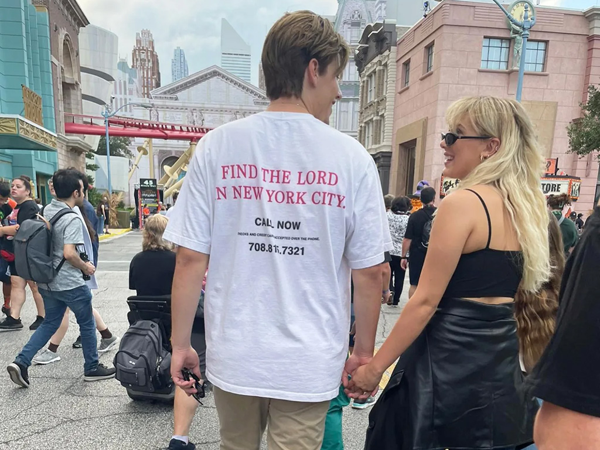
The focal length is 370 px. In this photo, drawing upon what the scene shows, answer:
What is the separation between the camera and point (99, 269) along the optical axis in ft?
28.9

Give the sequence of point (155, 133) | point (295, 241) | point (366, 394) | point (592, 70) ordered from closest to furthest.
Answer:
1. point (295, 241)
2. point (366, 394)
3. point (592, 70)
4. point (155, 133)

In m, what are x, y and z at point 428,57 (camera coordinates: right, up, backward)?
(7.59, 9.91, -21.62)

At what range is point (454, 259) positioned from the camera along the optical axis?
4.63 ft

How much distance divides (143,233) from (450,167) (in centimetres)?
258

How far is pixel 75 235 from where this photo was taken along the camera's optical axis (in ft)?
11.0

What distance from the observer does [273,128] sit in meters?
1.32

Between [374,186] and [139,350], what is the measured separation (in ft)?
7.52

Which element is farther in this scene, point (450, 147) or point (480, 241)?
point (450, 147)

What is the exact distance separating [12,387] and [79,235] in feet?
4.91

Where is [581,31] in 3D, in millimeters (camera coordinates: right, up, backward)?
(15049, 10351, -19578)

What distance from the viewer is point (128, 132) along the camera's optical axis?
3228cm

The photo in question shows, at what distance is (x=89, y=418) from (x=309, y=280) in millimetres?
2698

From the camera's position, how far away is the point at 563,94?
19734 millimetres

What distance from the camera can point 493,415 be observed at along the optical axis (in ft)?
4.76

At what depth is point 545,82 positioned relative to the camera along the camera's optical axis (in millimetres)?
19672

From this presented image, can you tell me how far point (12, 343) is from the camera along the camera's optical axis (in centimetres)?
429

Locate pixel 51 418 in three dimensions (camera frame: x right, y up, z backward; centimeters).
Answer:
(-196, -153, -289)

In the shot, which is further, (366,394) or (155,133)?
(155,133)

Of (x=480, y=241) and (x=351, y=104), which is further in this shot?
(x=351, y=104)

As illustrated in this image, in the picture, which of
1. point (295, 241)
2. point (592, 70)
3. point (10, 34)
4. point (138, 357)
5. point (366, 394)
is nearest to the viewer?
point (295, 241)

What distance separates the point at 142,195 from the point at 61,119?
8.28 metres

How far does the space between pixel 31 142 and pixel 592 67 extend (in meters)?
26.3
